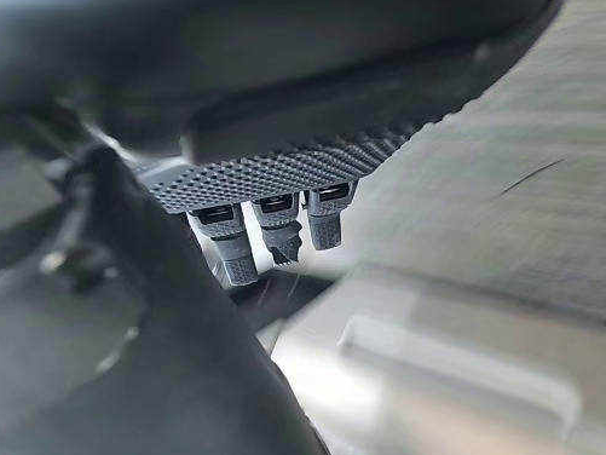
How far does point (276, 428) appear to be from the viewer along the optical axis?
68 millimetres

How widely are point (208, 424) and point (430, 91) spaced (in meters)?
0.065

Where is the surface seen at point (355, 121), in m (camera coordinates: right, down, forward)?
(0.009, -0.018, 0.063)

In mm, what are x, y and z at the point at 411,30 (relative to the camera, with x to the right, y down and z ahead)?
(15, -27, 53)

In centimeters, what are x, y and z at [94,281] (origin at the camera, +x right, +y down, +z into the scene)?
(-2.8, 0.7, 4.9)

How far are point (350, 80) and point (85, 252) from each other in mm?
45

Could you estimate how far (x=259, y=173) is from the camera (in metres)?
0.084

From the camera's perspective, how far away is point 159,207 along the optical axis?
60mm

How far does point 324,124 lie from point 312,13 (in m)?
0.017

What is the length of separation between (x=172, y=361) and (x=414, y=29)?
0.195 ft

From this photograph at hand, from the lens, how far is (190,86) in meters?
0.055

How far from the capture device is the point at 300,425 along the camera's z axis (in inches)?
2.95

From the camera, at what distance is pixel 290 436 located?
7.1 cm

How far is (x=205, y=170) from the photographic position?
0.265 ft

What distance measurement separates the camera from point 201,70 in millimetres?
54

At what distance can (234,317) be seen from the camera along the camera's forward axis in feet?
0.218

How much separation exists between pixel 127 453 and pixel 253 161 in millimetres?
56
